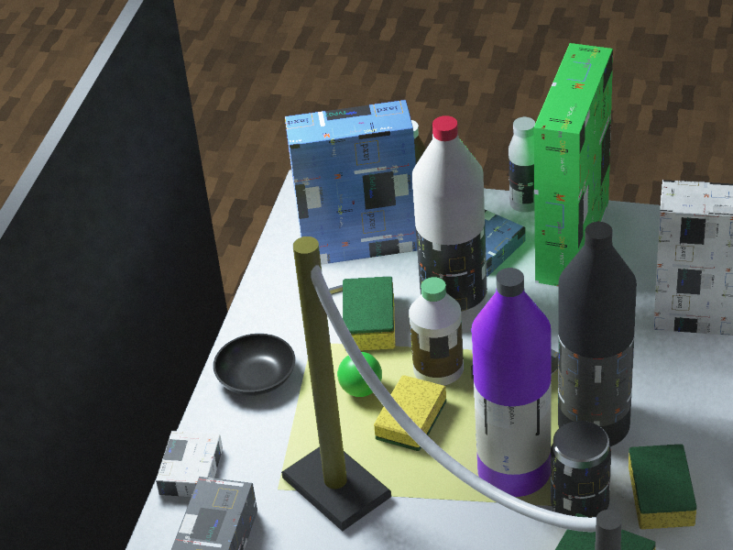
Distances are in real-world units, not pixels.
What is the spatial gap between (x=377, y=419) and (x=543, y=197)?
0.36m

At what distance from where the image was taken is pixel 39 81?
402.3 centimetres

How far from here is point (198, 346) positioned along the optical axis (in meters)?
2.63

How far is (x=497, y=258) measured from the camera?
229.8 cm

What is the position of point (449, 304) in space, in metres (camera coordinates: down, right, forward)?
(0.037, 0.102, 2.090)

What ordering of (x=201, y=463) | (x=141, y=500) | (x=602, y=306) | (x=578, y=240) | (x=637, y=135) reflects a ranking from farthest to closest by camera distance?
(x=637, y=135) > (x=141, y=500) > (x=578, y=240) > (x=201, y=463) > (x=602, y=306)

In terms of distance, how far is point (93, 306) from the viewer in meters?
2.19

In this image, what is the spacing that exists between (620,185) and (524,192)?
1254 mm

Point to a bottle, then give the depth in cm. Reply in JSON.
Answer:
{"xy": [521, 165], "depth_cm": 233.7}

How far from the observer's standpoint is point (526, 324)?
1.85 meters

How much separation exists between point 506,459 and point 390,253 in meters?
0.47

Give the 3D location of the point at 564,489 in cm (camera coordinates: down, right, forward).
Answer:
(24.4, 22.6, 193.5)

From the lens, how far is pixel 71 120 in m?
2.06

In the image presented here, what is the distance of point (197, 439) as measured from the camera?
2.08 m

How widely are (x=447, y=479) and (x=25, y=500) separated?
0.51 metres

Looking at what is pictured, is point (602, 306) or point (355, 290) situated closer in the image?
point (602, 306)

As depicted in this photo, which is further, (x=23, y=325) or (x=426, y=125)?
(x=426, y=125)

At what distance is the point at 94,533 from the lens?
228.2cm
